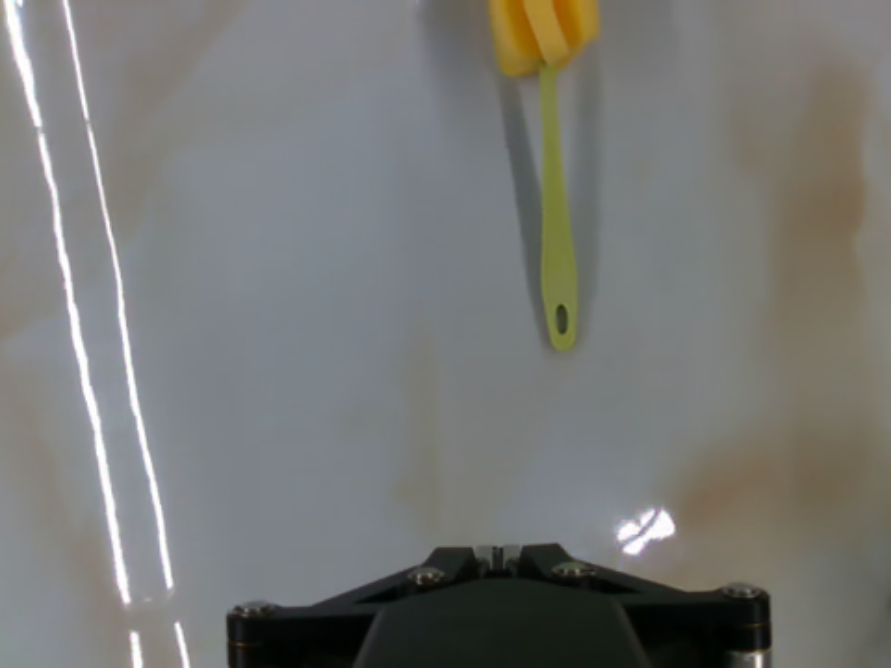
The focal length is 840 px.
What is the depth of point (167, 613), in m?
0.41
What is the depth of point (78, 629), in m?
0.41
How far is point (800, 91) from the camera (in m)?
0.40
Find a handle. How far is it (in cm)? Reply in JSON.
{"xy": [561, 303], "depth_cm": 39.7}
